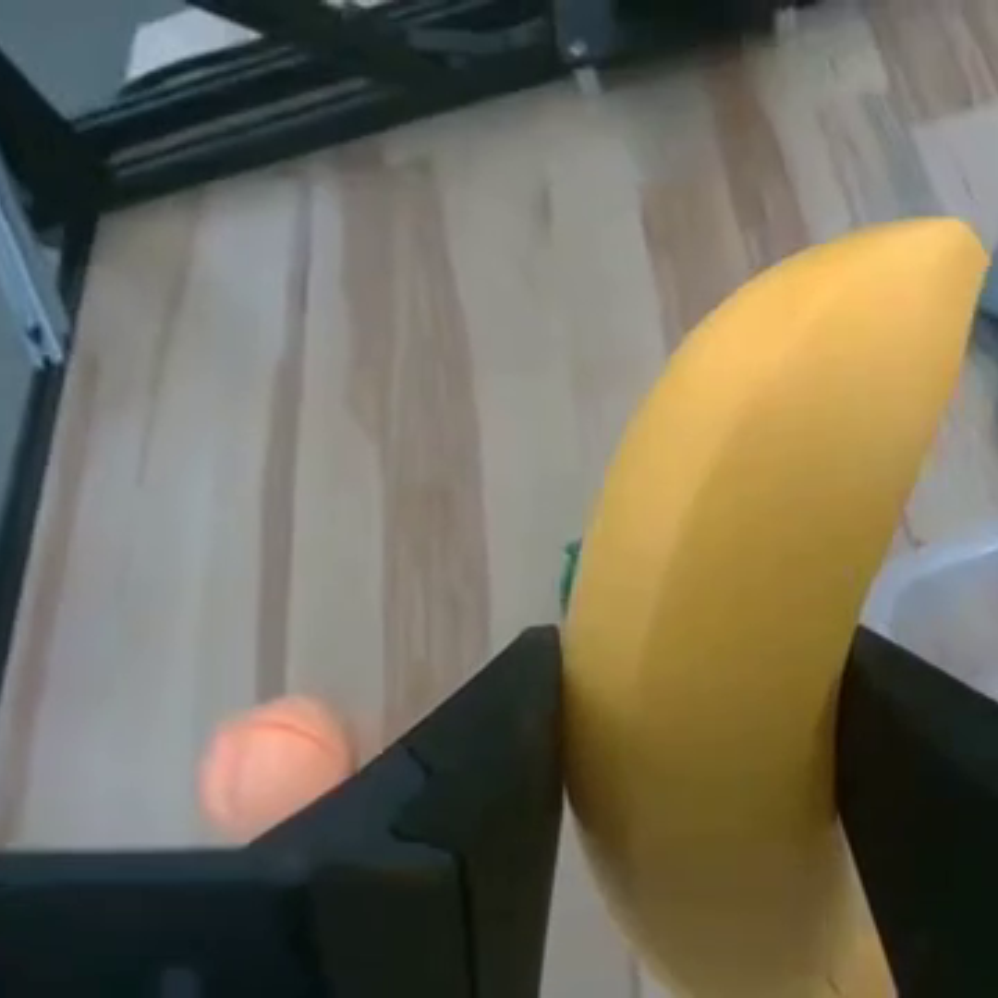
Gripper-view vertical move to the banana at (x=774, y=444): Up
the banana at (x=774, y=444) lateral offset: Right 5 mm
